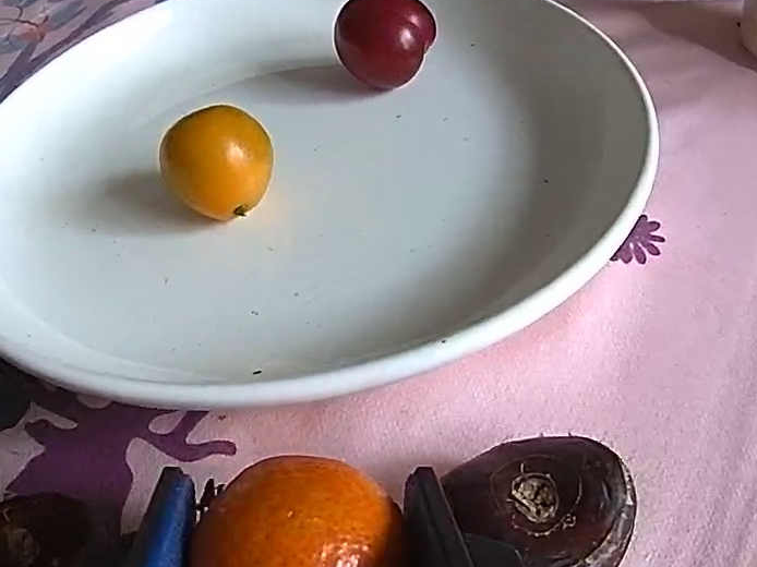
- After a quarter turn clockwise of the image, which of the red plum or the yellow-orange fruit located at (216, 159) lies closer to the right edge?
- The red plum
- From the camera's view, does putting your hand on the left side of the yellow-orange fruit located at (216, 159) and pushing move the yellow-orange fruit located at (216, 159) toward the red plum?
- Yes
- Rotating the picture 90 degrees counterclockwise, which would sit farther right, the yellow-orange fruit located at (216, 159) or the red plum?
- The yellow-orange fruit
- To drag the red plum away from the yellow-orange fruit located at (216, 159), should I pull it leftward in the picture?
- No
